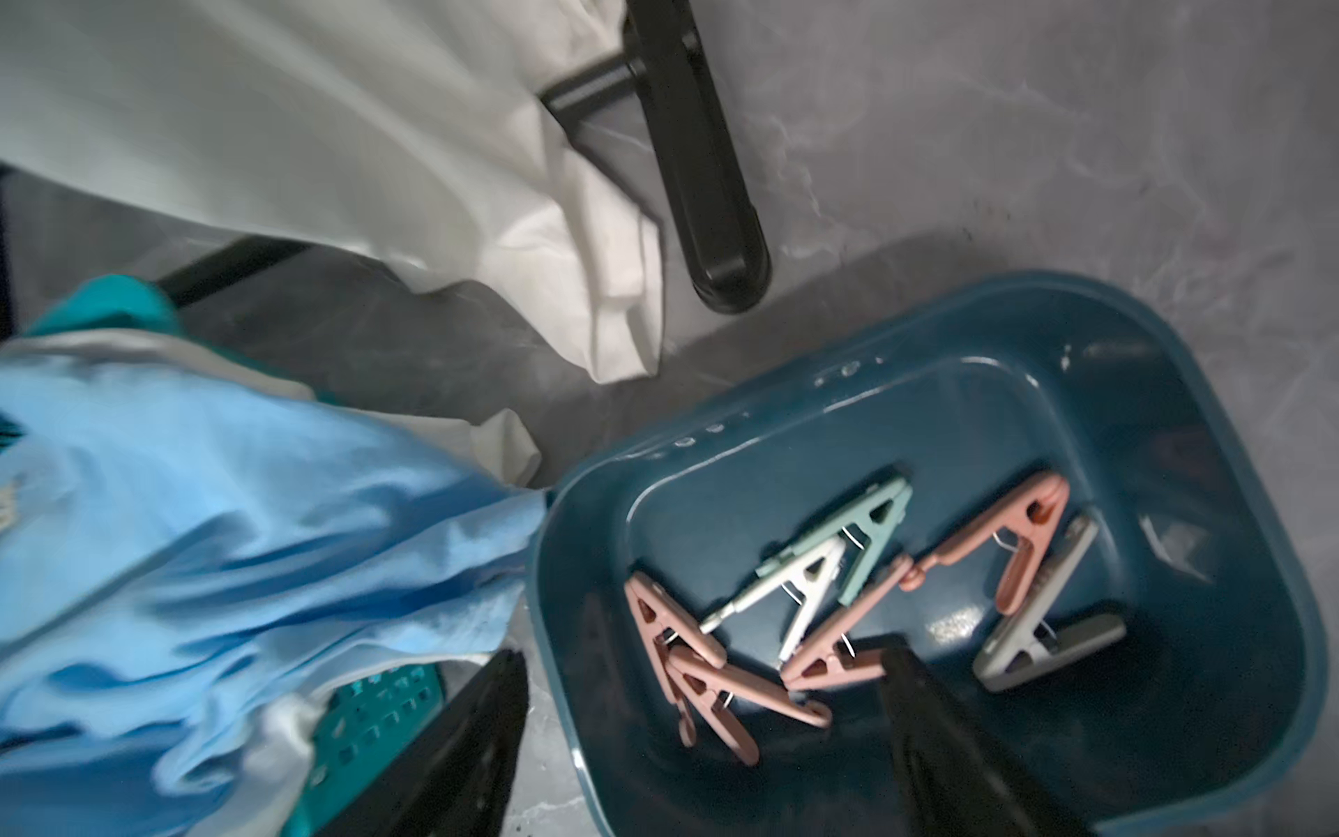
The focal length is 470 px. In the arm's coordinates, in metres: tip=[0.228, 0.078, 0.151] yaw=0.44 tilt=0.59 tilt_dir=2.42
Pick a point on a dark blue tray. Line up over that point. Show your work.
Dark blue tray: at (1034, 373)
Spot straight below the gripper: (765, 542)
Error right in the image ≈ 0.115 m
Error up in the image ≈ 0.073 m
Image right, in the arm's axes = (cos(yaw), sin(yaw)) = (cos(0.44), sin(0.44)) = (0.905, 0.426)
Image up, in the arm's axes = (-sin(yaw), cos(yaw)) = (-0.426, 0.905)
Move = error right · image right + error up · image up = 0.115 · (0.905, 0.426) + 0.073 · (-0.426, 0.905) = (0.073, 0.115) m
Target = tip + move = (0.228, 0.078) + (0.073, 0.115) = (0.301, 0.193) m
Distance to move = √(0.073² + 0.115²) = 0.136 m
Already lined up (within 0.02 m)? 0.136 ≥ 0.02, so no
